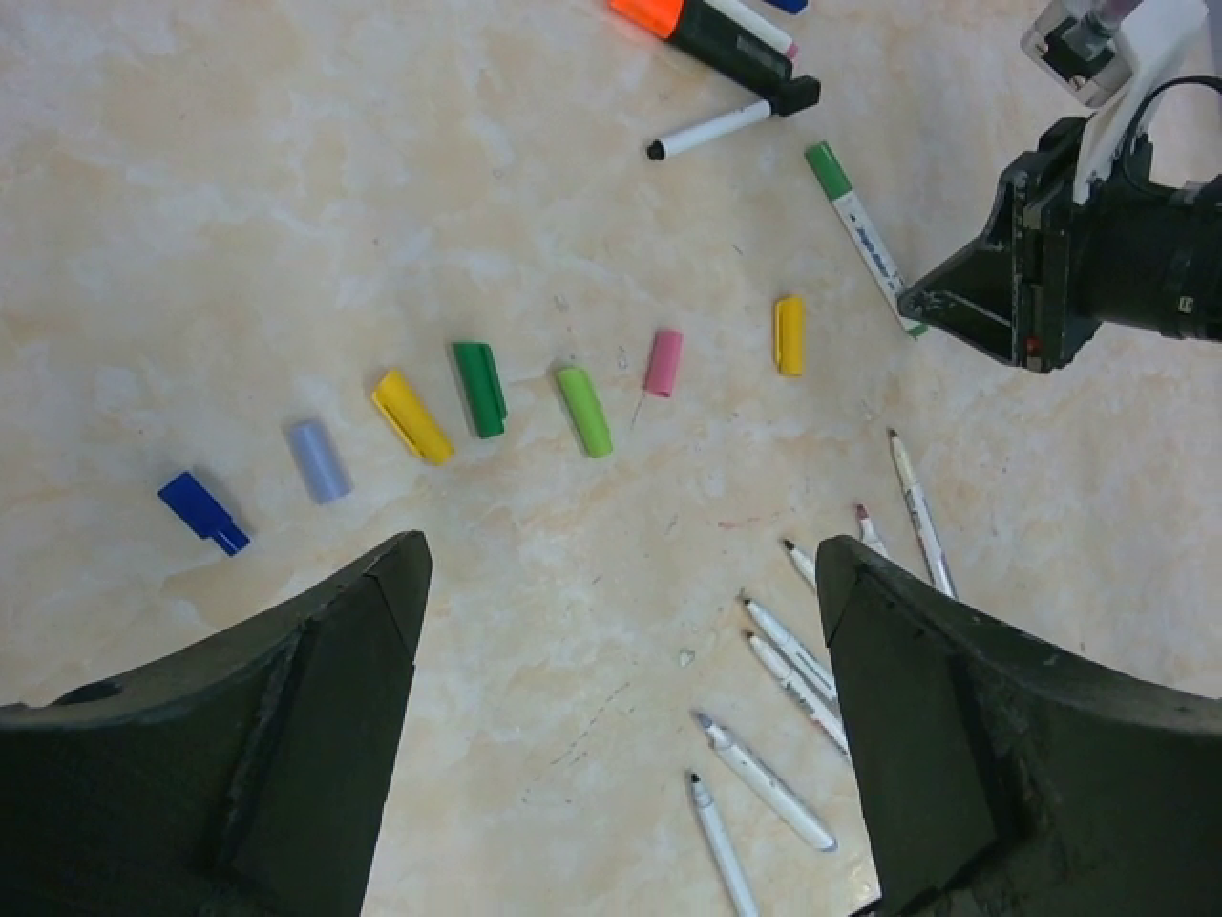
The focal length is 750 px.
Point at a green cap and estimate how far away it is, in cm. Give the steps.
Position in the image: (472, 354)
Endpoints: (470, 343), (493, 435)
Size in the image = sqrt((493 - 470)^2 + (435 - 343)^2) = 95 px
Actual size: about 3.9 cm
Depth = focal length * actual size / size in the image = 750 * 3.9 / 95 = 30.8 cm
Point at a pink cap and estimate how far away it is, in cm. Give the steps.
Position in the image: (669, 342)
Endpoints: (657, 394), (671, 328)
Size in the image = sqrt((671 - 657)^2 + (394 - 328)^2) = 67 px
Actual size: about 3.2 cm
Depth = focal length * actual size / size in the image = 750 * 3.2 / 67 = 35.8 cm
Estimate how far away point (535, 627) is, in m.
0.326
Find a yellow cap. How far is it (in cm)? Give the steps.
Position in the image: (409, 419)
Endpoints: (381, 380), (442, 463)
Size in the image = sqrt((442 - 381)^2 + (463 - 380)^2) = 103 px
Actual size: about 4.0 cm
Depth = focal length * actual size / size in the image = 750 * 4.0 / 103 = 29.1 cm
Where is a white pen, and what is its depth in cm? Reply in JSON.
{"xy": [707, 810], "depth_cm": 35.4}
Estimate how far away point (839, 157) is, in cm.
41.9
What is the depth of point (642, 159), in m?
0.361
